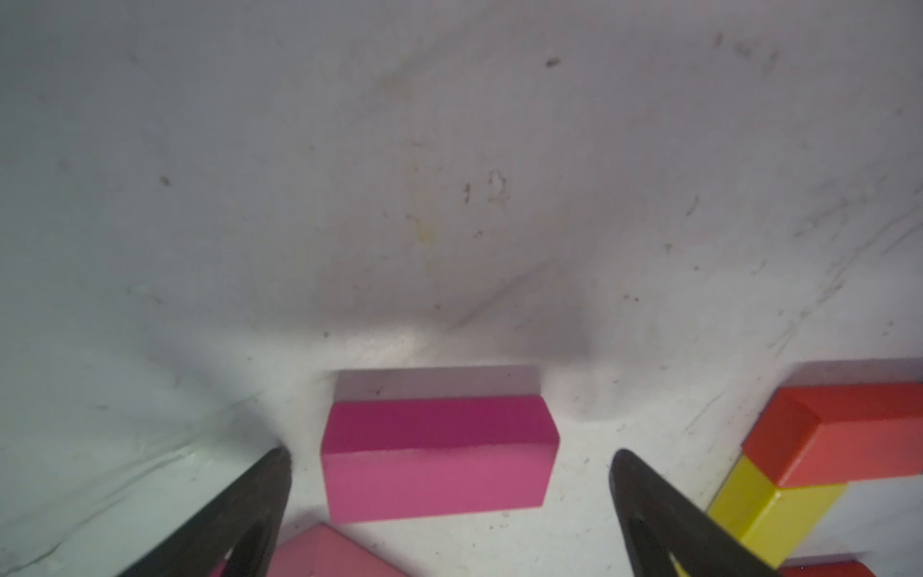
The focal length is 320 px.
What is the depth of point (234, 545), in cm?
7.3
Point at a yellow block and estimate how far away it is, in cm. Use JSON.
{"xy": [767, 515], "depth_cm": 11.5}
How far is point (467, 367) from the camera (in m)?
0.089
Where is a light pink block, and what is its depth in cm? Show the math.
Location: (421, 457)
Edge pixels: (322, 464), (557, 445)
Apparent size = √((557 − 322)² + (464 − 445)²) = 236 px
Physical size ≈ 5.8 cm
Distance from the camera = focal length × physical size / apparent size = 320 × 5.8 / 236 = 7.9 cm
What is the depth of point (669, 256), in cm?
8.2
